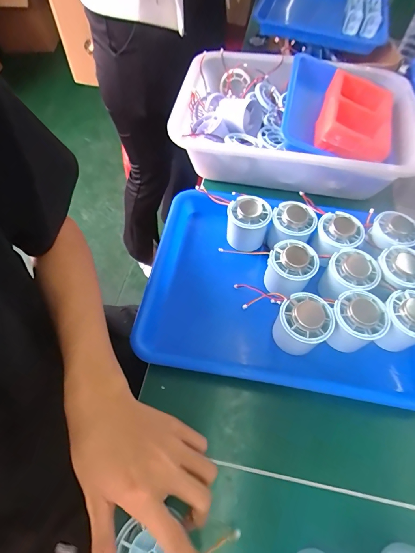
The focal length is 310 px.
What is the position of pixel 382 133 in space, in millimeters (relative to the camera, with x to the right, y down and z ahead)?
(255, -208, 446)

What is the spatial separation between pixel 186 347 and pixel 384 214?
0.298 m

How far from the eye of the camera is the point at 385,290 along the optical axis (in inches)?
13.73

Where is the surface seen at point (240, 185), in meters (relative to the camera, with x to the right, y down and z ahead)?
(0.053, -0.144, 0.485)

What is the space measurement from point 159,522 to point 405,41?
90.5cm

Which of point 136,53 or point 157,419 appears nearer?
point 157,419

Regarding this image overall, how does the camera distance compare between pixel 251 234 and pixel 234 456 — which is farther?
pixel 251 234

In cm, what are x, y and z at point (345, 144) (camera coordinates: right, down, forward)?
(19.0, -18.2, 42.0)

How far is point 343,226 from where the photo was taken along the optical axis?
0.371 m

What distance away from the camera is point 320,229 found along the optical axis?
376mm

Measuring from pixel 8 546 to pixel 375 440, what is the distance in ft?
1.258

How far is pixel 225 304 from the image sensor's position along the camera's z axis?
0.371 m

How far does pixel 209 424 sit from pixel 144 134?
618 mm

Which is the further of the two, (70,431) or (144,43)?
(144,43)

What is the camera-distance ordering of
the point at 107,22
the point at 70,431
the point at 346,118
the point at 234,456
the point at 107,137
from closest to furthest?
the point at 70,431, the point at 234,456, the point at 346,118, the point at 107,22, the point at 107,137

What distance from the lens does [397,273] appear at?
0.342 meters

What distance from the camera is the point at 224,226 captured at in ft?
1.463

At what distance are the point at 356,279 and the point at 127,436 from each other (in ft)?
0.899

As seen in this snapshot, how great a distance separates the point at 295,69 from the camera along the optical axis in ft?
1.648

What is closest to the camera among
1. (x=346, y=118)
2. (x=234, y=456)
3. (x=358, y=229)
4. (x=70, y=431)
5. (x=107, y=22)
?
(x=70, y=431)

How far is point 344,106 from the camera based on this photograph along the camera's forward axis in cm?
43.4

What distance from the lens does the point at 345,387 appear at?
0.309 m

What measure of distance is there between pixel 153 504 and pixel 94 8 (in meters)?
0.705
